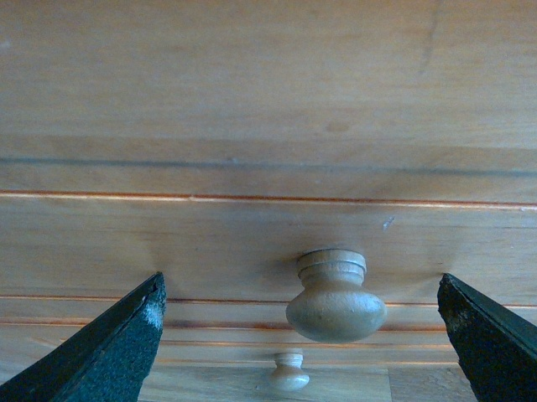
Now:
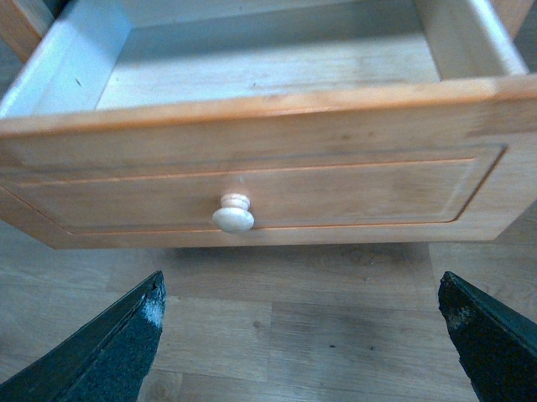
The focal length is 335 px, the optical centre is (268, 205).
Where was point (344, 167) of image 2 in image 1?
out of view
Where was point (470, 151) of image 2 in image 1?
out of view
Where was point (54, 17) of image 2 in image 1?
out of view
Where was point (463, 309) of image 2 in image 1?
on the gripper
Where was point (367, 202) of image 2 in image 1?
out of view
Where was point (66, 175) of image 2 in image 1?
out of view
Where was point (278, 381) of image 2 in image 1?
out of view
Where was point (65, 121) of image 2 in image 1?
out of view
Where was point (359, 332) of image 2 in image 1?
out of view
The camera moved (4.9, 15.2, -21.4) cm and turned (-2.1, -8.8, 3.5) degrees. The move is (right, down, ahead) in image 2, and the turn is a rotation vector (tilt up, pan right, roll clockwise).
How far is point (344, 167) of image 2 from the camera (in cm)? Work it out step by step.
In image 1: out of view, so can't triangulate
Estimated depth ≈ 17.4 cm
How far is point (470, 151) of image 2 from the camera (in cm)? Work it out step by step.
In image 1: out of view, so can't triangulate
Estimated depth ≈ 16.0 cm
